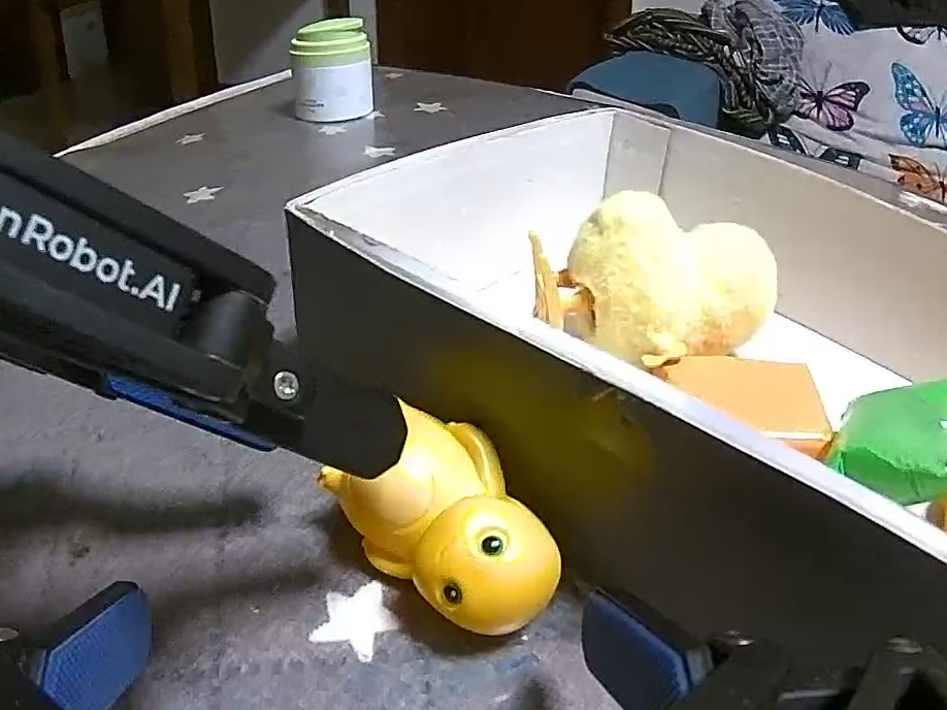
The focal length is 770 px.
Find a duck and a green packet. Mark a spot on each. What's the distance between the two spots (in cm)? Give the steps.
Duck: pixel (443, 524), depth ≈ 17.8 cm
Green packet: pixel (901, 441), depth ≈ 17.5 cm
Offset across the image ≈ 13.2 cm
Depth offset = 17.8 - 17.5 = 0.3 cm
Straight-line distance = √(offset across the image² + depth offset²) = √(13.2² + 0.3²) = 13.2 cm
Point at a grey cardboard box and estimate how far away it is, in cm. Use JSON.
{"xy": [665, 502], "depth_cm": 16.2}
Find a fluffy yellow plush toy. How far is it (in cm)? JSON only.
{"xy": [654, 292], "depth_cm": 23.5}
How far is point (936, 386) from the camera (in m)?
0.192
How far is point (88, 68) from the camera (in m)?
3.622
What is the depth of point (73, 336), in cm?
9.2
